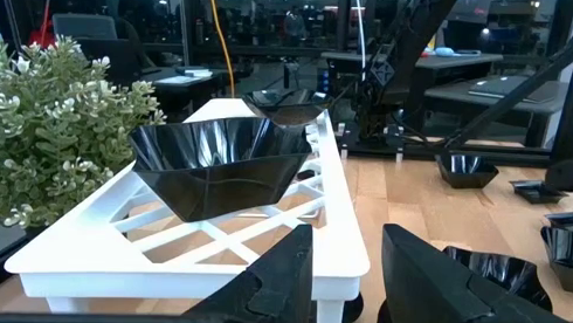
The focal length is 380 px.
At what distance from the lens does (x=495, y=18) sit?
108.04 inches

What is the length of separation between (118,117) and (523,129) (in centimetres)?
106.3

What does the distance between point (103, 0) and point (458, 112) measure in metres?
3.142

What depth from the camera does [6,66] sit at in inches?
11.74

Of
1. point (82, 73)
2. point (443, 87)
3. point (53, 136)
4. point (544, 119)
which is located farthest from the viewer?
point (443, 87)

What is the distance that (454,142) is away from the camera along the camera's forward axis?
0.738 meters

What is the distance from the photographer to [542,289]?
1.008ft

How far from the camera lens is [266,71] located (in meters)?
3.228

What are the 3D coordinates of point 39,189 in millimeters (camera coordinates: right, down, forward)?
(-178, 20, 285)

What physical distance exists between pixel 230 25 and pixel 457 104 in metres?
2.548

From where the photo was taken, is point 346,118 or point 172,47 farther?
point 172,47

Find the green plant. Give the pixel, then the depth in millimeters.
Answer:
(32, 135), 279 millimeters

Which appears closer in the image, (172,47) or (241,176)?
(241,176)

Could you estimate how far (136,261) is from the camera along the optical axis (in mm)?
155

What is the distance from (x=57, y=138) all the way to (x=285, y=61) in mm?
3064

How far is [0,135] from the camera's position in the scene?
27.0cm

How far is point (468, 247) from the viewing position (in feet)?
1.413

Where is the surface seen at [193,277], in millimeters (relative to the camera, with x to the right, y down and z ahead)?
(-36, 45, 148)
